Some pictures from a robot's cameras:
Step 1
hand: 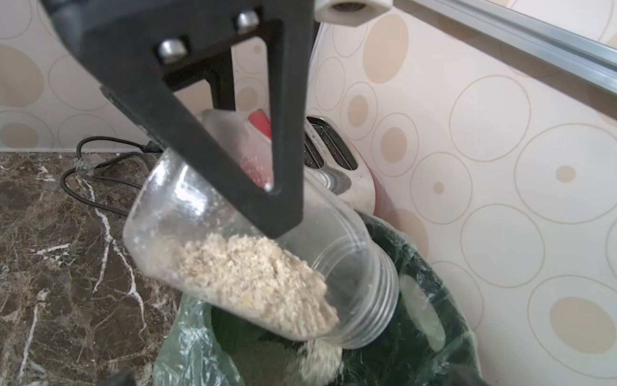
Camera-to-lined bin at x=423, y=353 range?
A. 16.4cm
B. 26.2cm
B.
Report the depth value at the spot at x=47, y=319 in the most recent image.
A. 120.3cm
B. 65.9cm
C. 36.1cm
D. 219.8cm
C.
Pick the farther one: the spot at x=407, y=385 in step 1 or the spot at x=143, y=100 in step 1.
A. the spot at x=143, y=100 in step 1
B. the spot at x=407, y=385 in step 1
B.
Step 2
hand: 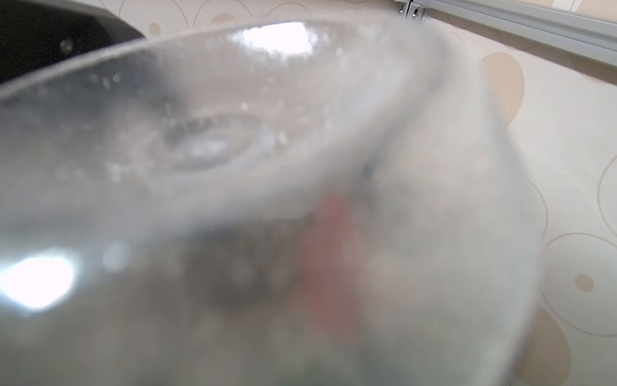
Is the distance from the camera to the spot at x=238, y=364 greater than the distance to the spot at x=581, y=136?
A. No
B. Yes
A.
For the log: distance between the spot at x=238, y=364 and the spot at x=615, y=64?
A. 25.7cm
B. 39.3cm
B.
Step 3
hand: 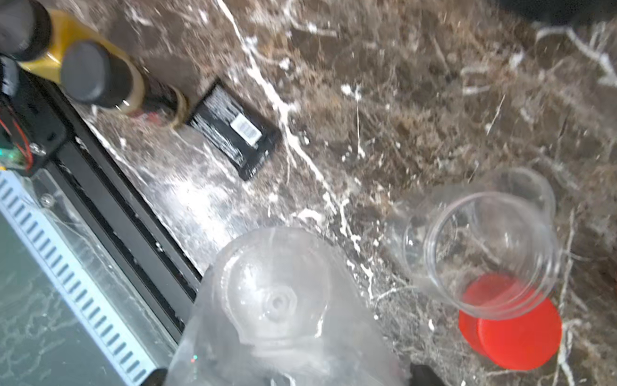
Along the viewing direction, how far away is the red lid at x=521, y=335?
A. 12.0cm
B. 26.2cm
B.
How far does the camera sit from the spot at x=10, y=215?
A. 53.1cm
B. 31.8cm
B.
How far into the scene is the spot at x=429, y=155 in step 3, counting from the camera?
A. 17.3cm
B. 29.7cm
B.
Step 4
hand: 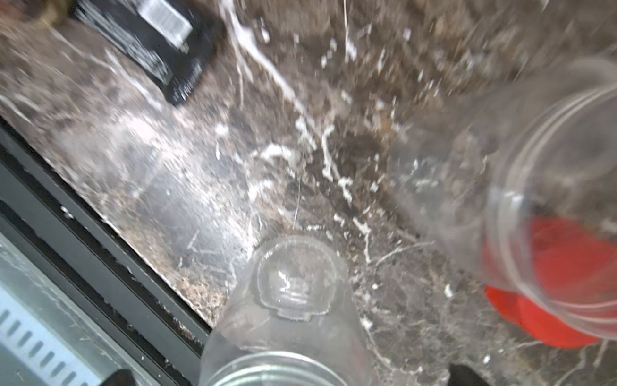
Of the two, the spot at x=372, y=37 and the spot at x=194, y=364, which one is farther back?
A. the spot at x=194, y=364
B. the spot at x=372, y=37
A.
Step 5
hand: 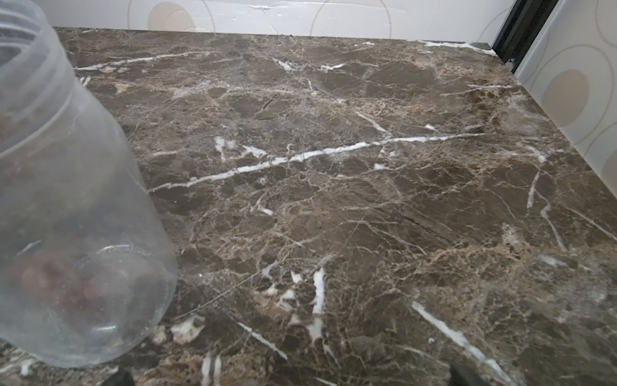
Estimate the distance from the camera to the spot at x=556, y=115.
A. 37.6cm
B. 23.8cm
A.
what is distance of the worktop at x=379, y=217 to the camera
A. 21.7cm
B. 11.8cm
A.
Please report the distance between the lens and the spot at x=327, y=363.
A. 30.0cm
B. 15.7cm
B.
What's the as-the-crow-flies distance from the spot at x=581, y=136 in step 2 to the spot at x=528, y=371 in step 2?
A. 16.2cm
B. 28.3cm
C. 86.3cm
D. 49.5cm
B.
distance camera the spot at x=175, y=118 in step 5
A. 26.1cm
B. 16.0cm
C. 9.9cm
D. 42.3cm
A.
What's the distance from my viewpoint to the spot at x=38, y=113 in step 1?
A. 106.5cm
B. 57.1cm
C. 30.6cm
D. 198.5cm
B.
